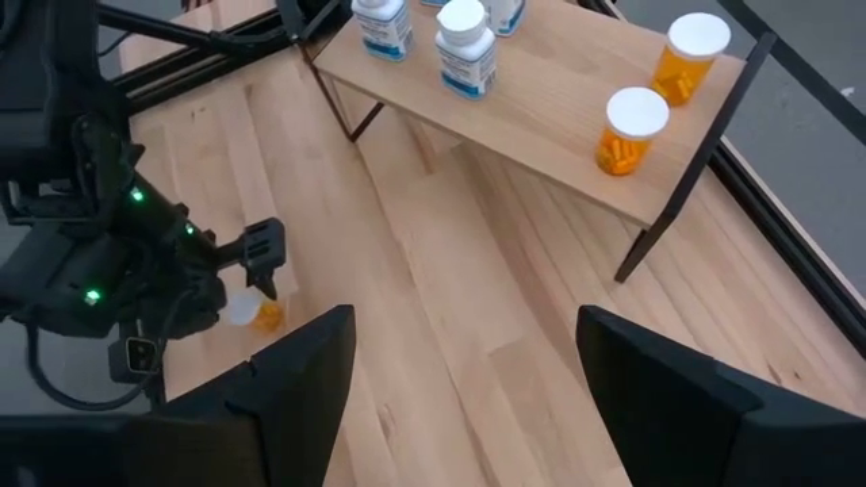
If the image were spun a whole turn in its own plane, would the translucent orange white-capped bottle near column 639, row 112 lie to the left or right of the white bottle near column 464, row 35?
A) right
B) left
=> A
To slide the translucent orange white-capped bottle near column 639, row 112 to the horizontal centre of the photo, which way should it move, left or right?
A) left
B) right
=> A
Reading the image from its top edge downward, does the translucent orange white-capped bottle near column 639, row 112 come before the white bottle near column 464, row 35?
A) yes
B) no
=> B
